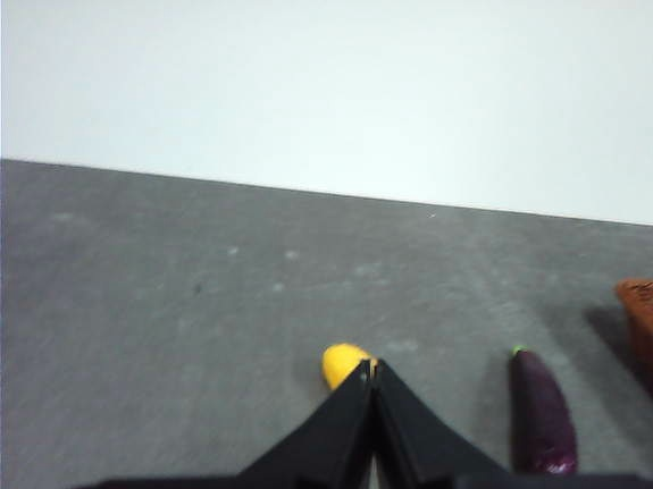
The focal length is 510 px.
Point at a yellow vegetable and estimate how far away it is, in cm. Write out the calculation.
Pixel: (340, 364)
Edges: (323, 373), (361, 348)
Size in pixels = √((361 - 323)² + (373 - 348)²) = 45 px
Actual size ≈ 3.7 cm
Distance from the camera = focal length · actual size / size in pixels = 510 · 3.7 / 45 = 41.9 cm
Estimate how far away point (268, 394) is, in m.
0.398
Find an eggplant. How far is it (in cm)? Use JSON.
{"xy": [542, 413], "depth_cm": 39.2}
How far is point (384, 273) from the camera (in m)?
0.587
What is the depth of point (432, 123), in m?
0.719
